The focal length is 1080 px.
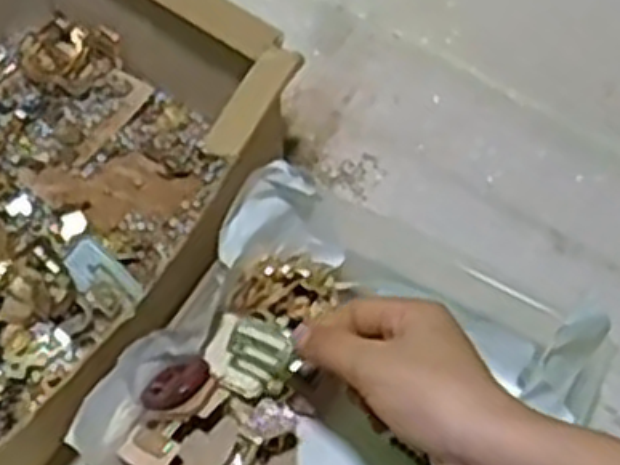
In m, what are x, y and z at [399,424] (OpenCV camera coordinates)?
(0.038, 0.081, 0.450)

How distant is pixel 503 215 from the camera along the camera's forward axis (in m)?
0.644

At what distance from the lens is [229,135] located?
1.738ft

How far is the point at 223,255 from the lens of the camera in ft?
1.788

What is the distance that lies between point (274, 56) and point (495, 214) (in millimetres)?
176

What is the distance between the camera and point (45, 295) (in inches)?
21.65

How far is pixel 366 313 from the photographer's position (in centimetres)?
49.7

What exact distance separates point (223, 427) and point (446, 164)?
0.765ft

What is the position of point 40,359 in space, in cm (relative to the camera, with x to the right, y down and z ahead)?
(-13.5, 6.4, 54.0)

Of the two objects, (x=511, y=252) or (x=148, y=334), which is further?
(x=511, y=252)

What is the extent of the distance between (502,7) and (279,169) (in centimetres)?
25.7

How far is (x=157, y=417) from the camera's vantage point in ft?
1.676

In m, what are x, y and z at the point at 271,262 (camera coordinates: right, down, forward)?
(-0.020, 0.016, 0.571)

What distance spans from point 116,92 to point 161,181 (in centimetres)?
6.8

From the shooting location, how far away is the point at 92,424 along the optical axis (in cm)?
50.3

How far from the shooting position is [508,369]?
22.68 inches

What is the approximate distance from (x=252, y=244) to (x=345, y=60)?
0.185 meters

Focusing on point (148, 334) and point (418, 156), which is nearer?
point (148, 334)

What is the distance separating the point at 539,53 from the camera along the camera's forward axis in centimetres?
71.4

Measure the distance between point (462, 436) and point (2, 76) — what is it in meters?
0.384
